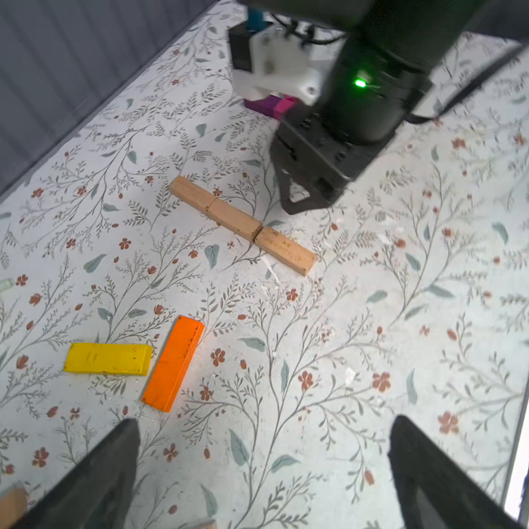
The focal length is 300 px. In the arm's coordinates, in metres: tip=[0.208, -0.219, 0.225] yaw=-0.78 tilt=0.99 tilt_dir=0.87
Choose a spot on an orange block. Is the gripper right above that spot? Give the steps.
Orange block: at (173, 362)
Spot straight below the gripper: (290, 438)
Error right in the picture ≈ -0.118 m
Error up in the picture ≈ 0.066 m
Picture right, in the arm's axes = (cos(yaw), sin(yaw)) = (cos(-0.78), sin(-0.78)) = (0.711, -0.703)
Picture up, in the arm's axes = (-sin(yaw), cos(yaw)) = (0.703, 0.711)
Move = error right × picture right + error up × picture up = -0.118 × (0.711, -0.703) + 0.066 × (0.703, 0.711) = (-0.037, 0.130) m
Target = tip + move = (0.208, -0.219) + (-0.037, 0.130) = (0.171, -0.089) m
Distance to move = √((-0.037)² + 0.130²) = 0.135 m
Lined up (within 0.02 m)? 0.135 ≥ 0.02, so no
